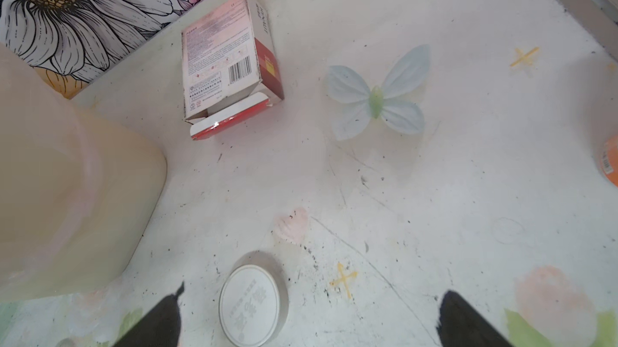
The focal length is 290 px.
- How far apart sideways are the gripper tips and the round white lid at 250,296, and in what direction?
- 2.1 in left
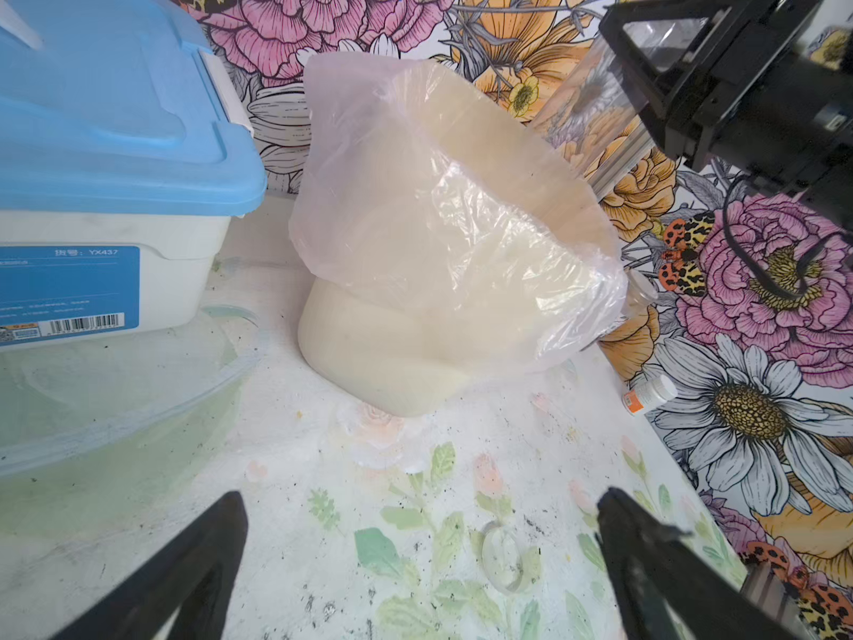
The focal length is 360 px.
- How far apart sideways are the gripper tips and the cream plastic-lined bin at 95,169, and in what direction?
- 6.8 in left
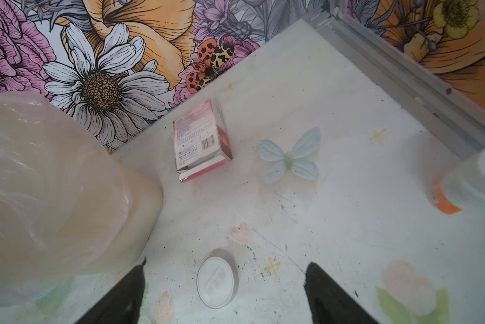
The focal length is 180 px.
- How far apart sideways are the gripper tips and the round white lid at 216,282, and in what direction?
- 0.5 in left
